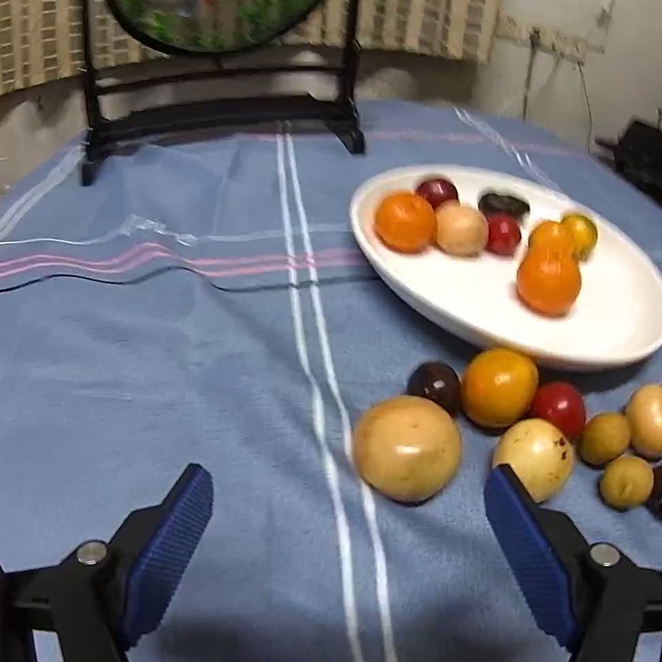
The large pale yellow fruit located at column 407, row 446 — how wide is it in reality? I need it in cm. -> It's about 4.5 centimeters across.
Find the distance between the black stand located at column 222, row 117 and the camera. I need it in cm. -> Somewhere near 46.9 centimeters.
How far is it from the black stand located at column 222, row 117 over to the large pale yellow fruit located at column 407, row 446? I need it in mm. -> approx 496 millimeters
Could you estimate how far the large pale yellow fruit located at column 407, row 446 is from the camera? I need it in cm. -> It's about 16.2 centimeters away.
